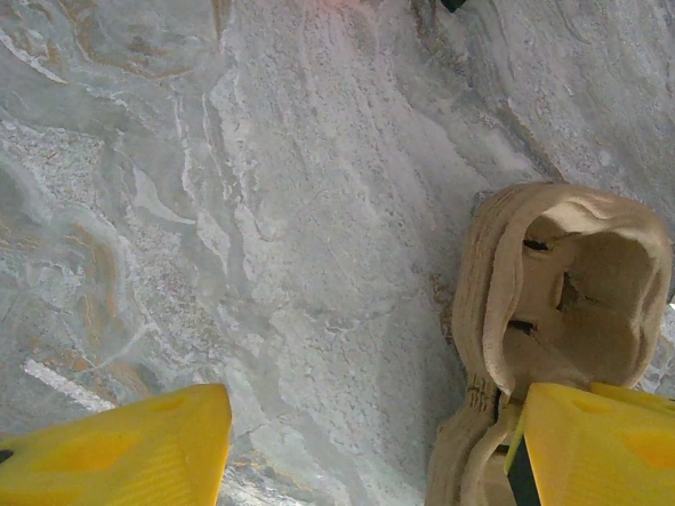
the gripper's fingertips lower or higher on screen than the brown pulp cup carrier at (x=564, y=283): lower
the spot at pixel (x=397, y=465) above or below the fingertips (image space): below
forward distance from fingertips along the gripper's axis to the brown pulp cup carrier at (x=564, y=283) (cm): 15.9
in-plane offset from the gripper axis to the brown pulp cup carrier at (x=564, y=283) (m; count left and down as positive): -0.111, 0.064
